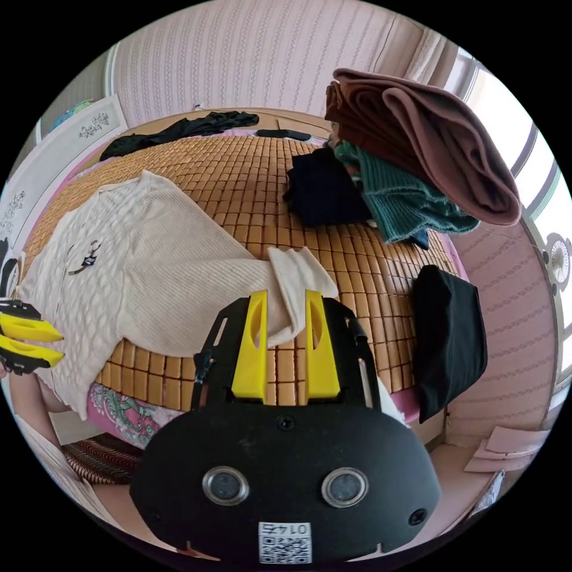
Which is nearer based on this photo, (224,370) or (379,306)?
(224,370)

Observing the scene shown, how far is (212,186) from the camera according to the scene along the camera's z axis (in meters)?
0.36

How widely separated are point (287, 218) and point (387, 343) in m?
0.32

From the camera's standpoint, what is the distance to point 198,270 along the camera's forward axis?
250 millimetres

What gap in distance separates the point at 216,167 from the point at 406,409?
759 mm

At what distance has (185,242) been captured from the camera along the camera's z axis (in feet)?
0.88

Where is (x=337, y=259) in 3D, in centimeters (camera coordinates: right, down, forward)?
(10.0, -6.3, 31.6)

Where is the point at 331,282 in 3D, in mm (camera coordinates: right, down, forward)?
(75, -16, 274)

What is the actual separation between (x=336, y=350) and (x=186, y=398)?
9.19 inches

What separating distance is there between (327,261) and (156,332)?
318 millimetres

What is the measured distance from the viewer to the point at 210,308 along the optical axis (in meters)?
0.23

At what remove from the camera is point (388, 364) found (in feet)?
0.80

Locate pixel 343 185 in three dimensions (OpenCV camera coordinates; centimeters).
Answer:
(11.0, -20.6, 27.5)

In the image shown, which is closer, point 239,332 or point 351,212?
point 239,332

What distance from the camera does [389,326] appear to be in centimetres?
27.4

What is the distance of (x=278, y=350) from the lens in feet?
0.76

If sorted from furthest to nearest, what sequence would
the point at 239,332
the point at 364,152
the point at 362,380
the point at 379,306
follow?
the point at 379,306
the point at 364,152
the point at 239,332
the point at 362,380

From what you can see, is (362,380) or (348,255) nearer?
(362,380)

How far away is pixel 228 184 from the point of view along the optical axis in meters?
0.36

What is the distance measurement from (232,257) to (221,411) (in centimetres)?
25.9

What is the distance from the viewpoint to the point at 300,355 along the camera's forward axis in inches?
9.22

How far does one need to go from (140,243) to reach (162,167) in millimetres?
384

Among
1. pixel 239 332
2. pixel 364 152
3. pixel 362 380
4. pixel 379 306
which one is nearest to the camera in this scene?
pixel 362 380
